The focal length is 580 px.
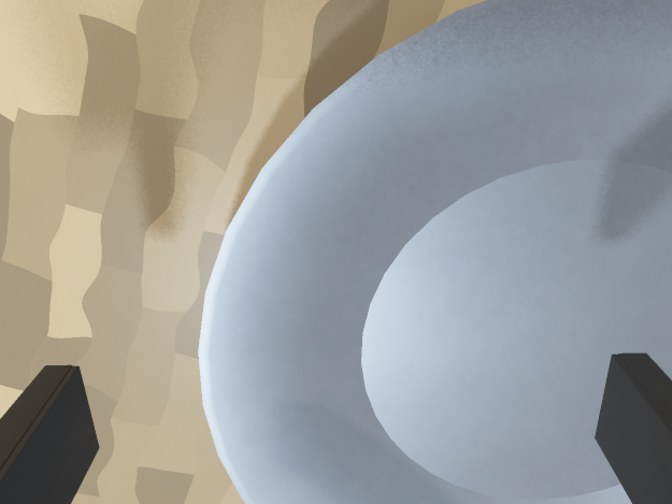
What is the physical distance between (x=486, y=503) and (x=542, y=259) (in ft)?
0.298

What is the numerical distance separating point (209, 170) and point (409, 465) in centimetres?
11.4

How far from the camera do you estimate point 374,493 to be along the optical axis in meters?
0.190

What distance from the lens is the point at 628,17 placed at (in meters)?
0.123

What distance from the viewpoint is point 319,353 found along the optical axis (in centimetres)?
16.9

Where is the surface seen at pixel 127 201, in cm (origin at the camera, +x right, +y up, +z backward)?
(-5.7, 1.4, -16.0)

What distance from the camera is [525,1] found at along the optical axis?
0.391 ft

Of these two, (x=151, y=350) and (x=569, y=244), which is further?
(x=151, y=350)

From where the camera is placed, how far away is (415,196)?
15.1 centimetres

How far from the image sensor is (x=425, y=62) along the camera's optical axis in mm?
126

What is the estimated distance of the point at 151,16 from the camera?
0.461 ft

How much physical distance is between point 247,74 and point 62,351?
0.104 metres

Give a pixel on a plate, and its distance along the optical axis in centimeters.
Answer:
[456,265], 16.3 centimeters

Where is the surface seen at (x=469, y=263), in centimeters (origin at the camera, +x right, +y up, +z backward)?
(3.7, -0.3, -16.2)

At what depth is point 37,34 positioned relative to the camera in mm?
143

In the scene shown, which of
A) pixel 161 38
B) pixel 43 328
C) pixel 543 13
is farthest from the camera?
pixel 43 328

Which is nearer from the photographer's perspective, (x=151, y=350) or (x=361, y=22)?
(x=361, y=22)

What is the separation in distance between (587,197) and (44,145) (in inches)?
5.66
